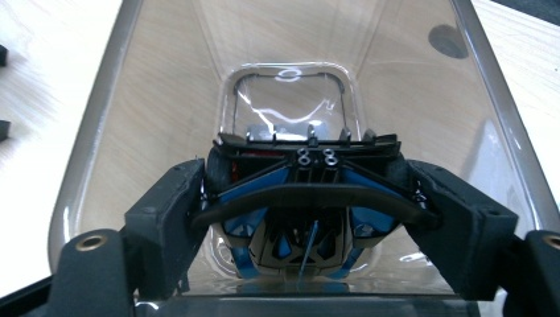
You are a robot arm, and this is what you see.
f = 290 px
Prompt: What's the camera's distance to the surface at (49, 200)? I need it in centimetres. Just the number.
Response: 23.2

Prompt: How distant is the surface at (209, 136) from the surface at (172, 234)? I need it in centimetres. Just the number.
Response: 19.3

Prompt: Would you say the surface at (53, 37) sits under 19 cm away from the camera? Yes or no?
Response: No

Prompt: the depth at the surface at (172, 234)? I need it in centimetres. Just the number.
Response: 6.8

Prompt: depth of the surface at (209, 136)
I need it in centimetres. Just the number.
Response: 25.4

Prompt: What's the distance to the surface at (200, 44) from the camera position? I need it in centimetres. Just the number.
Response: 30.4

